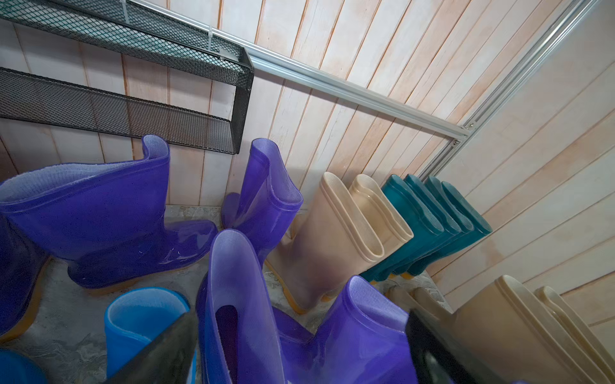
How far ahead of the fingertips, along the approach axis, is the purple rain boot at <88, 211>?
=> 146 mm.
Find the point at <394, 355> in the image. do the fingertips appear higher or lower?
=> Higher.
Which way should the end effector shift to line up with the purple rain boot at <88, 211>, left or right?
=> Left.
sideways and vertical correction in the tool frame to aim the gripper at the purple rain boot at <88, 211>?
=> 240 mm to the left, then 35 mm down.
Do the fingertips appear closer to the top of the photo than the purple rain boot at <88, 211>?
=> No.
